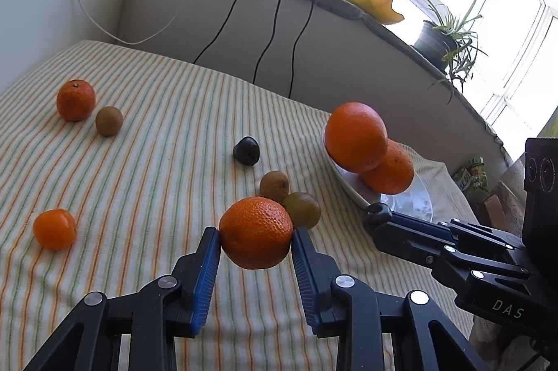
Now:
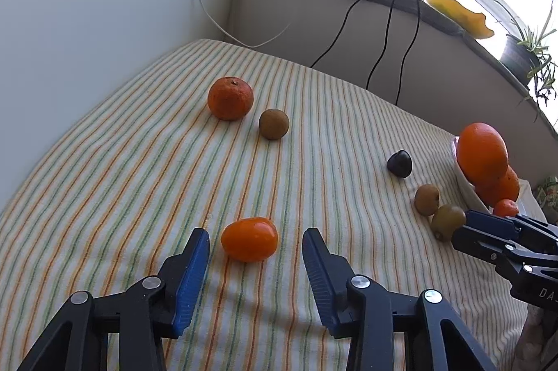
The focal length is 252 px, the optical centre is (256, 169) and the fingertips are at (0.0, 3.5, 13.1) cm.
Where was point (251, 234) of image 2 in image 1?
[49, 224]
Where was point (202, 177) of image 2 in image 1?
[35, 176]
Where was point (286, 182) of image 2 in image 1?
[105, 175]
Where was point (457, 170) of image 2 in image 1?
[327, 154]
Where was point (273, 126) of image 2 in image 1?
[105, 123]
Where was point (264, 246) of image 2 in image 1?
[58, 235]
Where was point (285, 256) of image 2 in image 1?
[89, 246]
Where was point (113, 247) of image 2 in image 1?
out of view
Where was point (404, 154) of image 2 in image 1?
[249, 141]
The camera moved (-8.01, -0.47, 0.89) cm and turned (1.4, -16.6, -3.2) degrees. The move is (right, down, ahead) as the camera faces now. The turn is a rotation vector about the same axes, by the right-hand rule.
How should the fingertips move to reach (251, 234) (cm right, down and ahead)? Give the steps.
In image 1: (49, 224)
Lens distortion: too large to triangulate
Depth by eye ≈ 12.0 cm
Right of the camera = (x - centre x) · depth / focal length = (251 - 256) · 12.0 / 252 = -0.2 cm
Down from the camera = (y - centre y) · depth / focal length = (234 - 169) · 12.0 / 252 = 3.1 cm
From the fingertips = (right, down, depth) - fingertips = (-0.2, 3.1, 12.0) - (0.0, 3.5, 13.1) = (-0.2, -0.4, -1.1) cm
Would the fingertips close on that exact spot? yes
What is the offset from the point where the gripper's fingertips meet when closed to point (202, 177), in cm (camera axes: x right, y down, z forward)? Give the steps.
In image 1: (35, 176)
Lens distortion: too large to triangulate
Depth by eye ≈ 16.0 cm
Right of the camera = (x - centre x) · depth / focal length = (202 - 256) · 16.0 / 252 = -3.4 cm
Down from the camera = (y - centre y) · depth / focal length = (177 - 169) · 16.0 / 252 = 0.5 cm
From the fingertips = (right, down, depth) - fingertips = (-3.4, 0.5, 16.0) - (0.0, 3.5, 13.1) = (-3.4, -3.0, 2.9) cm
Would the fingertips close on that exact spot? no
